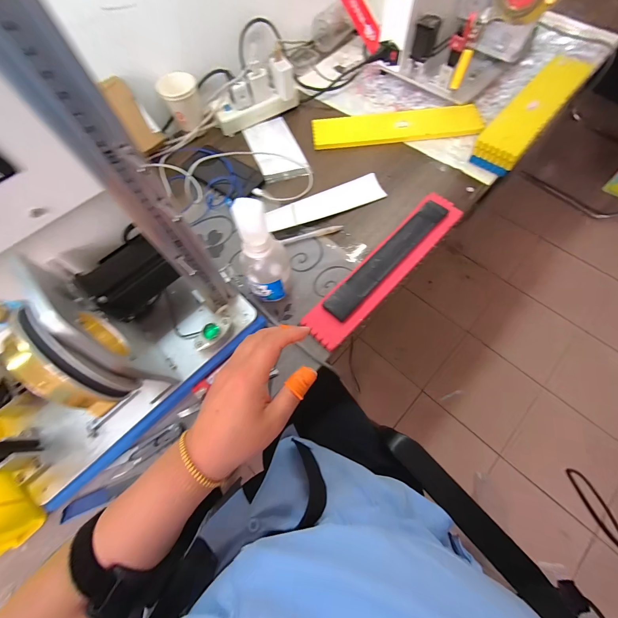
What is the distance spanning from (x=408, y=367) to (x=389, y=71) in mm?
877

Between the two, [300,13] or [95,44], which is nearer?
[95,44]

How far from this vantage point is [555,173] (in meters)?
1.61

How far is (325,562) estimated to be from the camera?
206 mm

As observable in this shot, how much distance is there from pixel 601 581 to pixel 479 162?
1.06 m

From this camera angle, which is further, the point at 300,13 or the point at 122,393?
the point at 300,13

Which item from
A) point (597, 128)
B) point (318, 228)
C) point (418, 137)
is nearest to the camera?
point (318, 228)

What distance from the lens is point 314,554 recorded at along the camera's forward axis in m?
0.21

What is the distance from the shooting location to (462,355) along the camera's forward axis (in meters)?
1.02

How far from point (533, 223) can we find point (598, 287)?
0.57m

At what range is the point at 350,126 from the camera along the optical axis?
0.59m

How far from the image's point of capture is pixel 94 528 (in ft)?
0.76

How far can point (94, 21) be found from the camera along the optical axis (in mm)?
479

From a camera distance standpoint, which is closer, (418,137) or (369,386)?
(418,137)

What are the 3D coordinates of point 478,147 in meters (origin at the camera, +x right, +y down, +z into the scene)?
(0.327, -0.311, 0.532)

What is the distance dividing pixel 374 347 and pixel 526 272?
0.77 m

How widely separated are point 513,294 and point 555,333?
0.635 feet

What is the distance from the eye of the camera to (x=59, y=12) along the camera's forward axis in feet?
1.42

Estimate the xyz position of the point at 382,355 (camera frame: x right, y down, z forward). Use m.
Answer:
(0.276, 0.174, 1.040)

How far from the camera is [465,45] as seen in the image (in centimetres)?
53.8

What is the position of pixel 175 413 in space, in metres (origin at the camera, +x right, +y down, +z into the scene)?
(-0.185, 0.146, 0.385)

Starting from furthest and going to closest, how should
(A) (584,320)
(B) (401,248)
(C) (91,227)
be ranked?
(A) (584,320) > (B) (401,248) > (C) (91,227)

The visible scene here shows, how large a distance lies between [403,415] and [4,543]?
93.0cm
